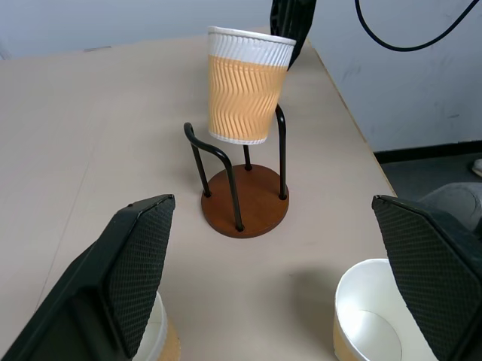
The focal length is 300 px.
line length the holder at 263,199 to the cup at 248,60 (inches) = 6.1
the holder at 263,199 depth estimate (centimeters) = 32.6
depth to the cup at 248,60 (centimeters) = 22.0
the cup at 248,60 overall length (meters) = 0.089
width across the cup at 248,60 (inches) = 2.3
